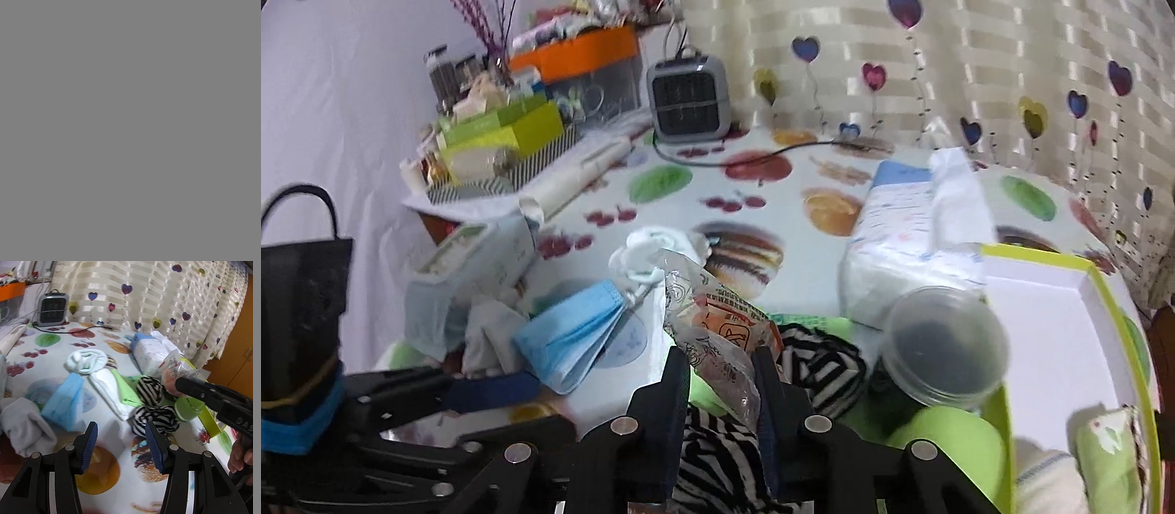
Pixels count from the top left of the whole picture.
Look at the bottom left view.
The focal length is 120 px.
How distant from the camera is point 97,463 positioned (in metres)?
0.12

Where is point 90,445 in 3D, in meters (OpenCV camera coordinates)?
(-0.028, 0.047, 0.085)

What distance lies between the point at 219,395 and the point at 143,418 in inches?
4.26

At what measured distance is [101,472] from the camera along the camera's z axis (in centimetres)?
11.6

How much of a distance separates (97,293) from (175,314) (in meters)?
0.47

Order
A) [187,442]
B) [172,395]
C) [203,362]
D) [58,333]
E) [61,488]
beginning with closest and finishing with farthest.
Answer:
1. [61,488]
2. [187,442]
3. [172,395]
4. [58,333]
5. [203,362]

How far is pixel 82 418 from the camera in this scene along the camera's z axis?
159 millimetres

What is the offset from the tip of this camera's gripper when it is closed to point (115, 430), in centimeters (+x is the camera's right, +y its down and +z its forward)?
(-0.9, 2.1, 3.7)

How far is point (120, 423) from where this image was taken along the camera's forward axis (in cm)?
17.8

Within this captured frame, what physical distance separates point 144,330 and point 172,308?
243 millimetres

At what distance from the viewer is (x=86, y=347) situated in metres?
0.30

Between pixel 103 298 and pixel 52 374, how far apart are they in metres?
0.50

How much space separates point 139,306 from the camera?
22.13 inches

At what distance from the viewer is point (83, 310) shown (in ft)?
1.56

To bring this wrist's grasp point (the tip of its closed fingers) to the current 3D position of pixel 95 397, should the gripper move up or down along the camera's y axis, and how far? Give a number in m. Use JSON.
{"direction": "up", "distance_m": 0.025}

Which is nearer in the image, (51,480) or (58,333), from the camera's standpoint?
(51,480)

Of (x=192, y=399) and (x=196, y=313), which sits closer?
(x=192, y=399)

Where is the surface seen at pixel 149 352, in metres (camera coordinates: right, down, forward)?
(0.053, -0.079, 0.264)

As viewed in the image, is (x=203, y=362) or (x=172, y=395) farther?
(x=203, y=362)

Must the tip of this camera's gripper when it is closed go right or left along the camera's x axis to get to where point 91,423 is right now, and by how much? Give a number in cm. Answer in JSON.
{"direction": "left", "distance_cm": 2.7}

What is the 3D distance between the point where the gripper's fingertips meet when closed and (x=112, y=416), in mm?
54

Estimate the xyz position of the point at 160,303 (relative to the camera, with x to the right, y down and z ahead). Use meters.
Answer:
(0.208, -0.505, 0.571)

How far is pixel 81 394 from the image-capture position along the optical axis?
166 mm

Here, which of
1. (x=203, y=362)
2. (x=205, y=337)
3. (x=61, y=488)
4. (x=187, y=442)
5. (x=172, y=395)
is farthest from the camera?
(x=203, y=362)

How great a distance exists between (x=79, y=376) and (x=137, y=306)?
23.75 inches

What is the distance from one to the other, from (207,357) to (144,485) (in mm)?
1101

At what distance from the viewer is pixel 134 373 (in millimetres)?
284
